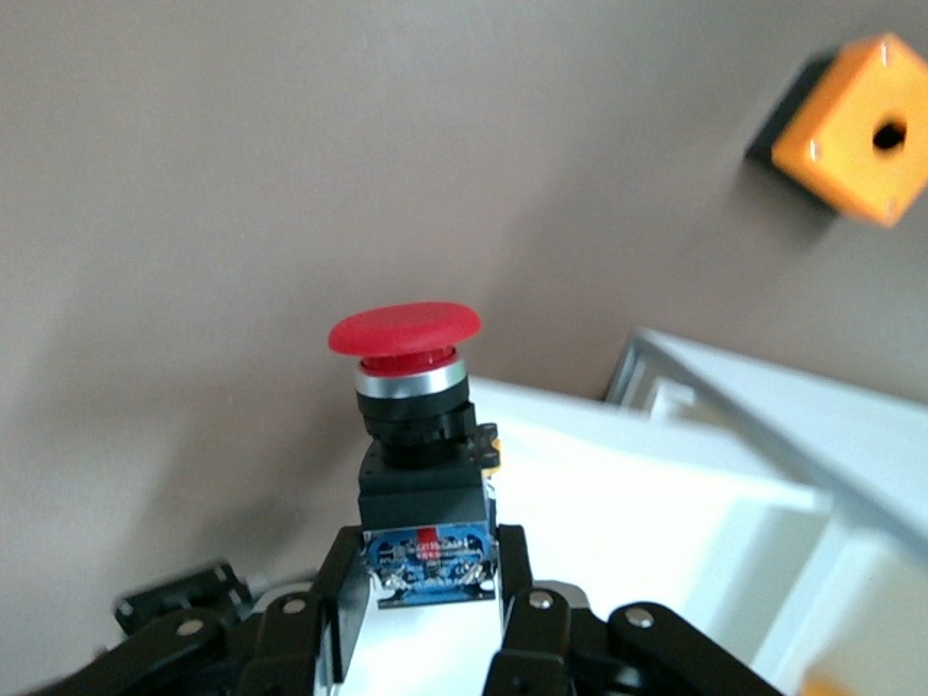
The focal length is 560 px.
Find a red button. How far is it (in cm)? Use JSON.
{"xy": [408, 331], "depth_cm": 14.2}
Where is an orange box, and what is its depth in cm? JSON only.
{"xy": [854, 132], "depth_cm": 32.0}
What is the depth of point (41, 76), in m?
0.33
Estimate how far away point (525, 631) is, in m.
0.11
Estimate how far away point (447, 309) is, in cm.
15.8
